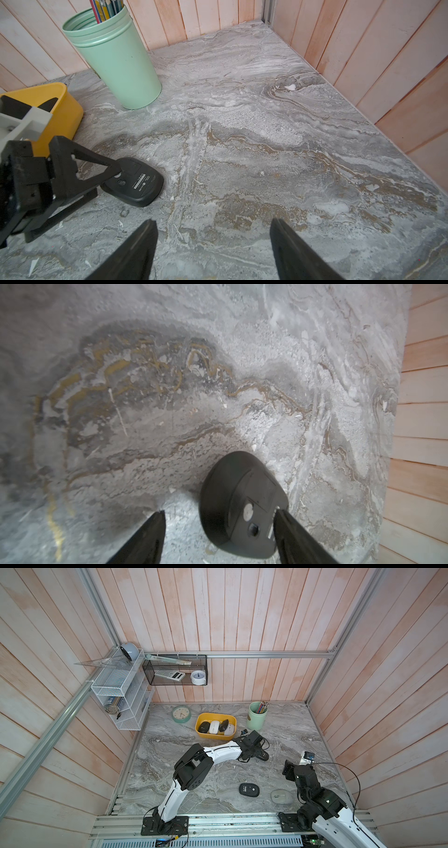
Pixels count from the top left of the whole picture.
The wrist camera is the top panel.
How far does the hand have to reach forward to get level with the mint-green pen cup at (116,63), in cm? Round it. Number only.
25
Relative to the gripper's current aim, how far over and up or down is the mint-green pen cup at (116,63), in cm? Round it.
18 to the left and 7 up
